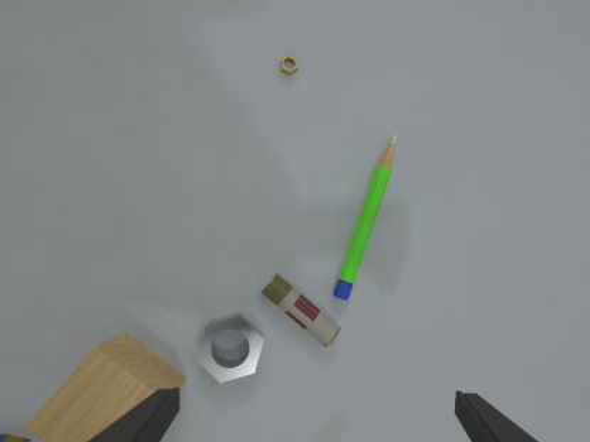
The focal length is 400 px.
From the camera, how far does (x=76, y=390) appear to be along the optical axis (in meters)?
0.180

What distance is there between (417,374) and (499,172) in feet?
0.466

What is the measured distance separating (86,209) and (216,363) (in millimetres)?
112

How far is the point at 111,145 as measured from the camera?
23.4cm

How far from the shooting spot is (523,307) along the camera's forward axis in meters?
0.250

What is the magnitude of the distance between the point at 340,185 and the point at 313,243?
0.040 meters

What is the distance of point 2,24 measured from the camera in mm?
234

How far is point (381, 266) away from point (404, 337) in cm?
4.6

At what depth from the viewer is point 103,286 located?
22.6 centimetres

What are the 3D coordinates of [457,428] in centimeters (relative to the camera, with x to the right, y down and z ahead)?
(10.2, 13.0, 23.9)

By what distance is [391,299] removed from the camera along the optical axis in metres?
0.242

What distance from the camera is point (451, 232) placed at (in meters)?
0.250

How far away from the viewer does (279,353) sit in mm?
232

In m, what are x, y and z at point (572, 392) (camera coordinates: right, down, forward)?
(0.184, 0.114, 0.248)

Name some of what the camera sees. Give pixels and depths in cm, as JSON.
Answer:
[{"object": "pencil", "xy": [364, 225], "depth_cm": 23.5}, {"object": "block", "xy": [101, 392], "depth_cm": 18.1}, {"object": "battery", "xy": [302, 310], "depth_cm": 22.2}, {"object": "nut", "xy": [231, 365], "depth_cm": 21.7}]
